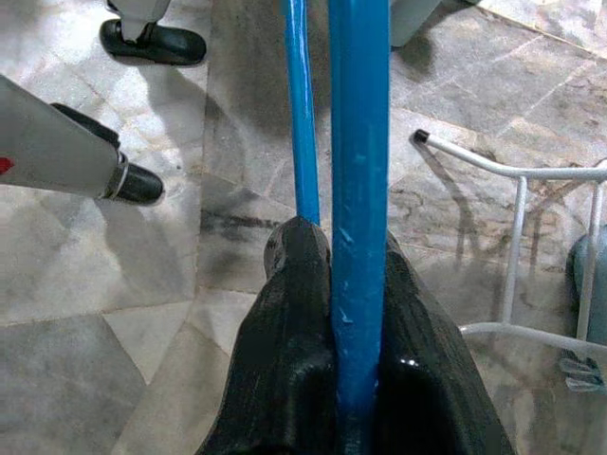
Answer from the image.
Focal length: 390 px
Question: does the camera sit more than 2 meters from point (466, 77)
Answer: no

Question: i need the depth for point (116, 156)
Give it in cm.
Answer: I'd say 42 centimeters.

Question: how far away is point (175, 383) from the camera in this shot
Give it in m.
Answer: About 0.76 meters.

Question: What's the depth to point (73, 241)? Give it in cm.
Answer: That's 70 centimeters.

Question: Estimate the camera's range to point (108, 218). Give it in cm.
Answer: 72 centimeters or so.

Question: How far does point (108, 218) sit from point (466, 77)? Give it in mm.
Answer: Looks like 822 millimeters.

